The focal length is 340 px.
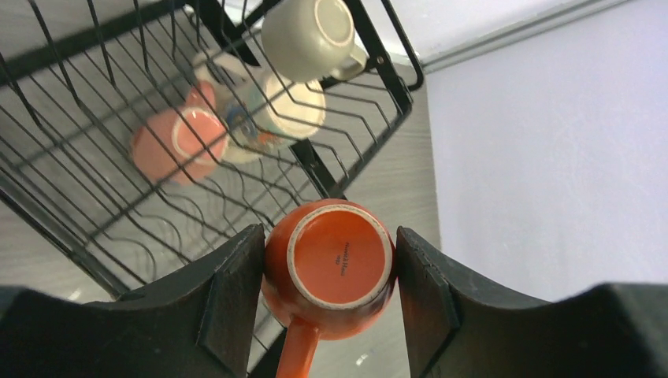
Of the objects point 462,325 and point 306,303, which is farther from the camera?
point 306,303

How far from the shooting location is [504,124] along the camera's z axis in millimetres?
688

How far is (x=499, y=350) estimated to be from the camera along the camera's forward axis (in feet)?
0.183

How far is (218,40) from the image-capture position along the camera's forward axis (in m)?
0.429

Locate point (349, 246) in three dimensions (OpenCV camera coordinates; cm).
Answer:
(0.6, 2.1, 12.7)

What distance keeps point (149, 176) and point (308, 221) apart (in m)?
0.292

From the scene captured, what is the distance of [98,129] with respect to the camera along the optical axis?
1.152 ft

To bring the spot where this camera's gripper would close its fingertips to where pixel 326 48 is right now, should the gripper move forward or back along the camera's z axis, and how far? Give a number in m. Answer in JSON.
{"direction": "forward", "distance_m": 0.105}

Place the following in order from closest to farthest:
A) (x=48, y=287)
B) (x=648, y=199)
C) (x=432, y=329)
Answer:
1. (x=432, y=329)
2. (x=48, y=287)
3. (x=648, y=199)

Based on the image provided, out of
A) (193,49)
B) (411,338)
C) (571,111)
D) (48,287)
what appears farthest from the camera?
(571,111)

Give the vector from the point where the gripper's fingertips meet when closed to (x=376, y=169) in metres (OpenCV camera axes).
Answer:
(0.083, -0.059, 0.500)

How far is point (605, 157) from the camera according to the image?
1.889 feet

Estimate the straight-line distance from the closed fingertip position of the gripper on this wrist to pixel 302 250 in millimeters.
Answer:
26

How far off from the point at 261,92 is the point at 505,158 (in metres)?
0.567

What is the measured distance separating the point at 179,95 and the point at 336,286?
0.360 meters

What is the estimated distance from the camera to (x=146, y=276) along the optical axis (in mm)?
364

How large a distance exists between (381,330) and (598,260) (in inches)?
15.88

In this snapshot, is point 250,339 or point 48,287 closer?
point 250,339

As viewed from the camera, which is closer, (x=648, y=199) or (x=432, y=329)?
(x=432, y=329)

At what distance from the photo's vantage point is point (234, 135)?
1.180 feet

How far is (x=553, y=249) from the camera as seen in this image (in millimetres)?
643

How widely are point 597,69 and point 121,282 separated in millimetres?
766

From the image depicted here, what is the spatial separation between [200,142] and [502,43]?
24.96 inches

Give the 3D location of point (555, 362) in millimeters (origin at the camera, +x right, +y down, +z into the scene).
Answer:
(30, 23, 45)

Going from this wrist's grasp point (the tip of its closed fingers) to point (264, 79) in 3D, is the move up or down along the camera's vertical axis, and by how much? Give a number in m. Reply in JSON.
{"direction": "up", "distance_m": 0.118}

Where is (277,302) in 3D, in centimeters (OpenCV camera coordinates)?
(-2.2, 4.3, 13.0)

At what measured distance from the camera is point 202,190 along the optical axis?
40.9cm
